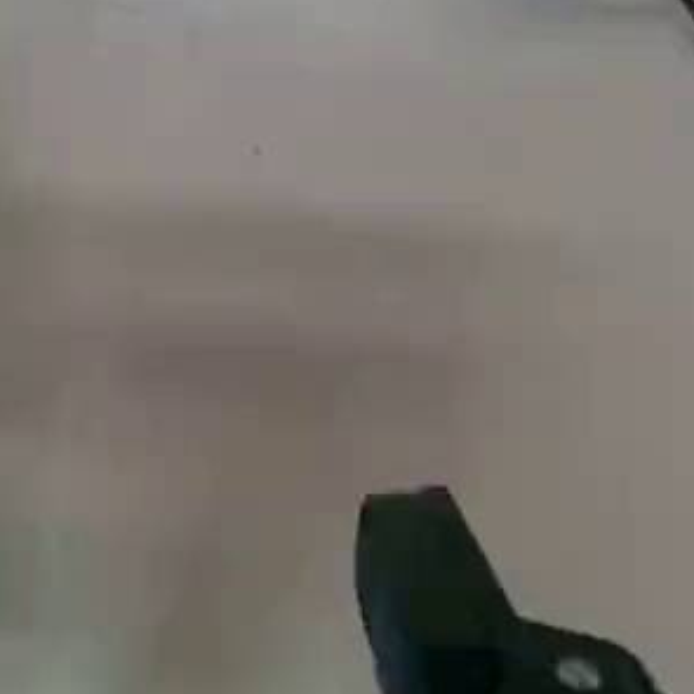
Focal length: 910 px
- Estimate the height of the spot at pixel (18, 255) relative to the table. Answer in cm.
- 0.0 centimetres.
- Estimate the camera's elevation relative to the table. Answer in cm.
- 59.8 centimetres.
